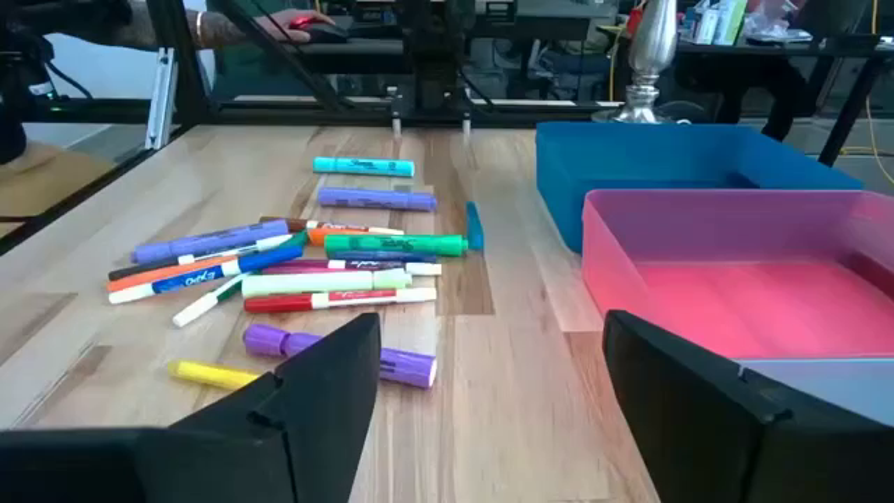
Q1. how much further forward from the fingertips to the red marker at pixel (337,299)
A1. It's 19.8 centimeters.

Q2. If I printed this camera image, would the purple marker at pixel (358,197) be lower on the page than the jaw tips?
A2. No.

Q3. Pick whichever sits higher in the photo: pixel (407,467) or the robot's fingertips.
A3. The robot's fingertips are higher in the photo.

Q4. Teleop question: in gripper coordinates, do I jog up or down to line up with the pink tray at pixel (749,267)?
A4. To aim directly at the pink tray at pixel (749,267), the end effector must shift, in its own frame, down.

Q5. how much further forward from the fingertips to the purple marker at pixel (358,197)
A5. It's 35.5 centimeters.

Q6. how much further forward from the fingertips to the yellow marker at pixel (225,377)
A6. It's 12.5 centimeters.

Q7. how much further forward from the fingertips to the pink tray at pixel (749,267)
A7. It's 26.4 centimeters.

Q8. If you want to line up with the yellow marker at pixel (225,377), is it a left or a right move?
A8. For the yellow marker at pixel (225,377), it's left.

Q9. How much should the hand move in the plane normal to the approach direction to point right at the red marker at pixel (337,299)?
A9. It's 9.7 centimeters to the left and 9.2 centimeters down.

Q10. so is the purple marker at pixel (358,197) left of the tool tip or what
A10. yes

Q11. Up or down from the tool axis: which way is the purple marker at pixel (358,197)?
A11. Go down.

